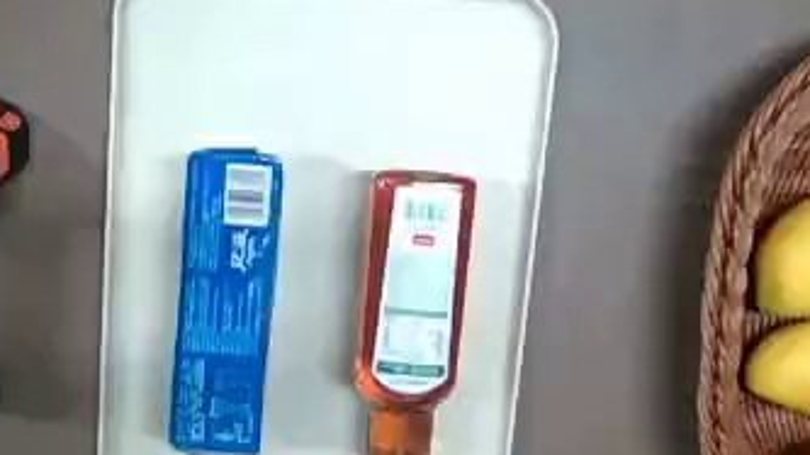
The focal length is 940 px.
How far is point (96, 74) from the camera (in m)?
0.570
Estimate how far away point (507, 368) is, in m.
0.604
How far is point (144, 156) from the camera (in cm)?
57.8
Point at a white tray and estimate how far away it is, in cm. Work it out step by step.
Location: (349, 76)
Edges: (104, 254), (529, 284)
Apparent size = √((529 - 104)² + (284 - 254)²) = 426 px
True size ≈ 26.7 cm
Depth = focal length × true size / apparent size = 940 × 26.7 / 426 = 58.9 cm
